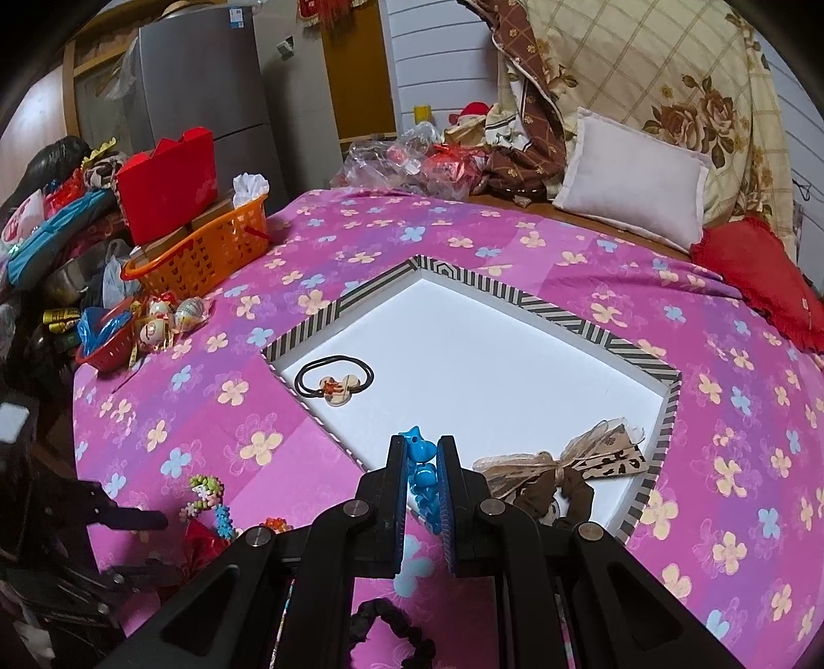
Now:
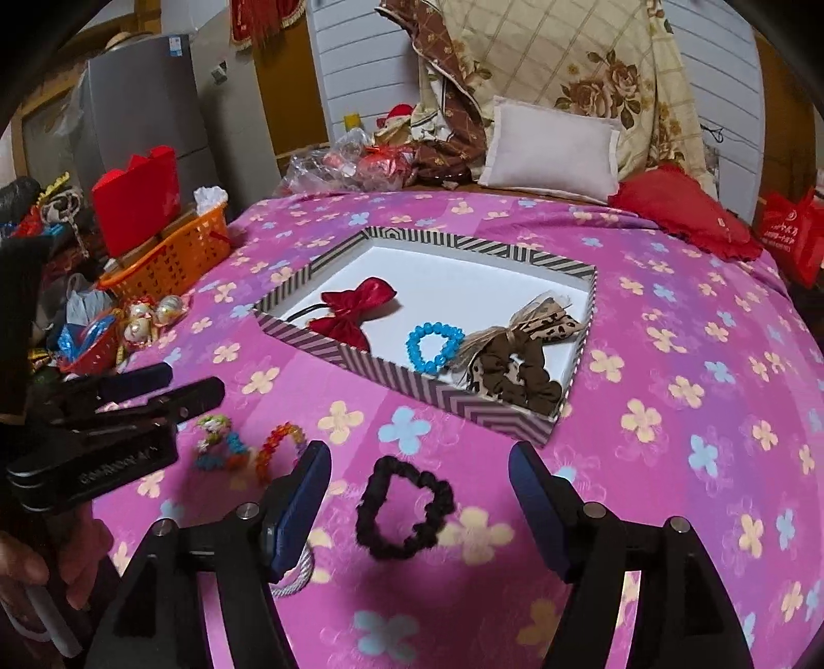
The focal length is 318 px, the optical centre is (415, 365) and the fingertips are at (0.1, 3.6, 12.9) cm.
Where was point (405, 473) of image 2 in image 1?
[390, 621]
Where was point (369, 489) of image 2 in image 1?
[351, 628]
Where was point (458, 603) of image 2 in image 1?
out of view
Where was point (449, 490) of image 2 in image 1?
[432, 651]
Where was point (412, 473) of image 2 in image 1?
[399, 623]
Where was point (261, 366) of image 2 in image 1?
[264, 426]
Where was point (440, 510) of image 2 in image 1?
[419, 665]
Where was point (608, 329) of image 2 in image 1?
[674, 457]
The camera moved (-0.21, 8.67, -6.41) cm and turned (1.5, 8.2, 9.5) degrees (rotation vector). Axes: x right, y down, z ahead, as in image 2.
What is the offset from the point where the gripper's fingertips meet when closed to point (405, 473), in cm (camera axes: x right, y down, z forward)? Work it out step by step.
In image 1: (390, 621)
Lens distortion: too large to triangulate
Depth by eye ≈ 20.3 cm
Right of the camera ≈ -0.7 cm
Down from the camera ≈ 7.2 cm
From the fingertips = (right, down, depth) − fingertips = (-0.7, 7.2, 20.3) − (0.1, 3.6, 12.9) = (-0.8, 3.6, 7.4) cm
Between the fingers? no
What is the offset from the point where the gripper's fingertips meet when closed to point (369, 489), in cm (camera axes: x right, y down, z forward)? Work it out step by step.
In image 1: (351, 628)
Lens distortion: too large to triangulate
Depth by eye ≈ 19.5 cm
Right of the camera ≈ -3.0 cm
Down from the camera ≈ 8.1 cm
From the fingertips = (right, down, depth) − fingertips = (-3.0, 8.1, 19.5) − (0.1, 3.6, 12.9) = (-3.1, 4.5, 6.6) cm
Between the fingers? no
